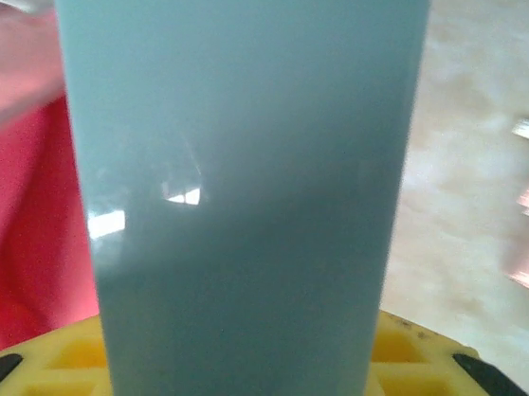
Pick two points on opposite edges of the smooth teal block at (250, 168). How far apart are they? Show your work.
Physical size ~ 4.4 cm
Opposite edges: (79, 168), (402, 168)
Apparent size = 402 - 79 = 323 px
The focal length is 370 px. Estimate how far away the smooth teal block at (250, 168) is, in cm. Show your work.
Depth = focal length * physical size / apparent size = 370 * 4.4 / 323 = 5.0 cm
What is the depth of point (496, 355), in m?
0.247
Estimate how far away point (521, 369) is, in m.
0.240
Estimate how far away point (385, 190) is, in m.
0.051
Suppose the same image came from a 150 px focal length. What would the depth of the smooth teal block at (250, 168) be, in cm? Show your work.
Depth = focal length * physical size / apparent size = 150 * 4.4 / 323 = 2.0 cm
